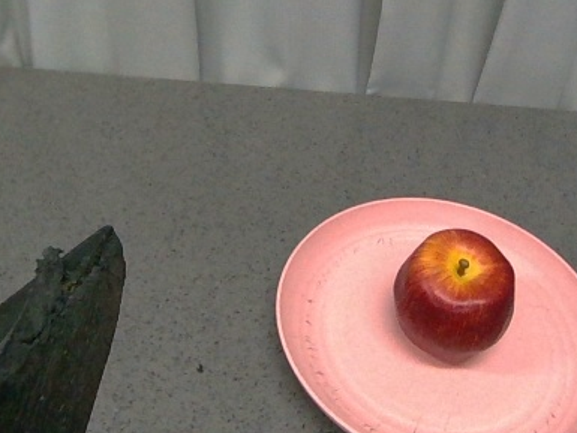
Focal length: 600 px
Which side of the image centre is crowded by the apple, left or right?
right

If an object at the centre and the apple were listed from left to right, would the apple be listed after or before the centre object?
after

